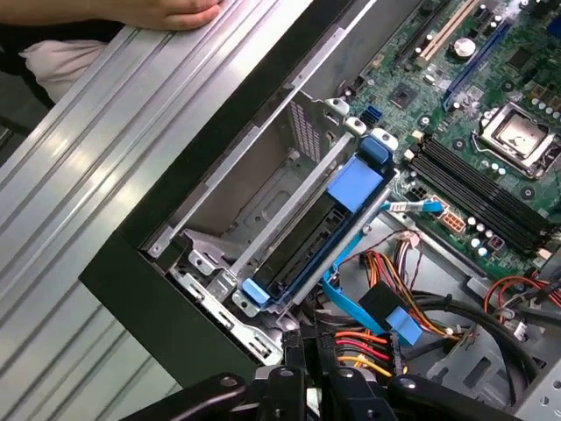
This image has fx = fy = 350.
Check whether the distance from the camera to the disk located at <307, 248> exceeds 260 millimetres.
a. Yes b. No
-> b. No
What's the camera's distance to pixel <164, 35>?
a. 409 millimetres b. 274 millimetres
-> a. 409 millimetres
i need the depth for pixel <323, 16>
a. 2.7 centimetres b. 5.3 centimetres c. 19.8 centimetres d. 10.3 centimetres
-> c. 19.8 centimetres
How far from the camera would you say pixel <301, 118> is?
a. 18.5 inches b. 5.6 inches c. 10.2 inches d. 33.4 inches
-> c. 10.2 inches
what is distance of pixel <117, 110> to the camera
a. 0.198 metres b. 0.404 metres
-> b. 0.404 metres
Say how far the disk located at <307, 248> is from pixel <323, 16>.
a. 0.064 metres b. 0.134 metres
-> b. 0.134 metres
